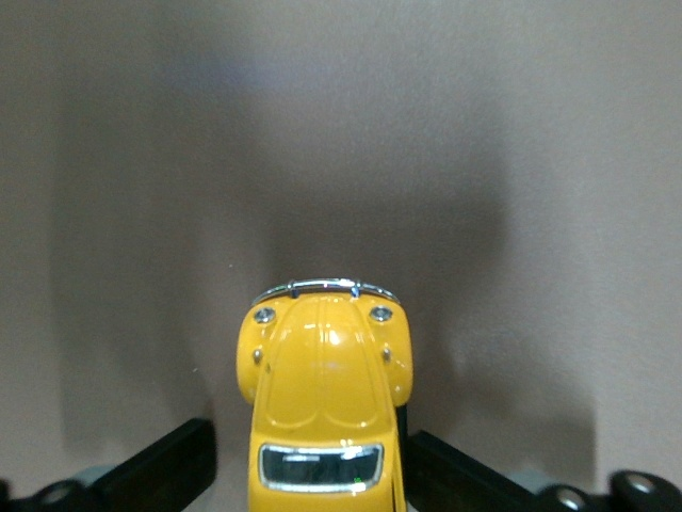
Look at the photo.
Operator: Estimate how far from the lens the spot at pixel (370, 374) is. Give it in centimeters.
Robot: 10.0 centimeters
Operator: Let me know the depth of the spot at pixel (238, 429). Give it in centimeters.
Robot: 13.0 centimeters
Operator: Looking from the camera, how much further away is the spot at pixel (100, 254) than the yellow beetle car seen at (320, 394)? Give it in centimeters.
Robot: 3.3 centimeters
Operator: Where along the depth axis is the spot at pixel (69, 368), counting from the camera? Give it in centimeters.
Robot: 13.4 centimeters
